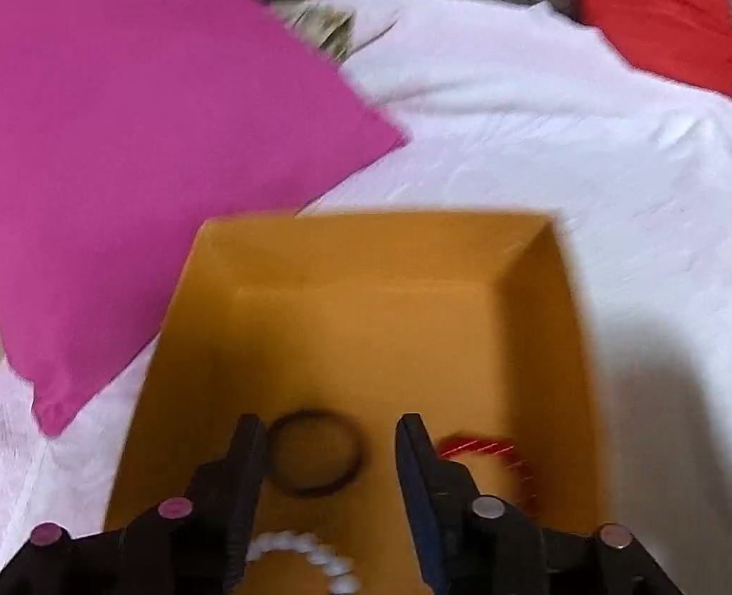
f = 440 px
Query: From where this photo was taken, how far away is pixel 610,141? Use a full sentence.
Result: Relative to the camera, pixel 610,141 sits at a depth of 15.6 in.
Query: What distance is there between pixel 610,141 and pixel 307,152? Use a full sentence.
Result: The real-world distance between pixel 610,141 and pixel 307,152 is approximately 12.7 in.
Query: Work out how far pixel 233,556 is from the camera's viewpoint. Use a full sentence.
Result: The range from the camera to pixel 233,556 is 2.7 in.
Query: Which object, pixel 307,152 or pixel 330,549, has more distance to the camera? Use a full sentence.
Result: Between pixel 307,152 and pixel 330,549, the object deeper in the scene is pixel 307,152.
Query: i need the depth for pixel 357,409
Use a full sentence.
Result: Seen from the camera, pixel 357,409 lies at a depth of 8.7 in.
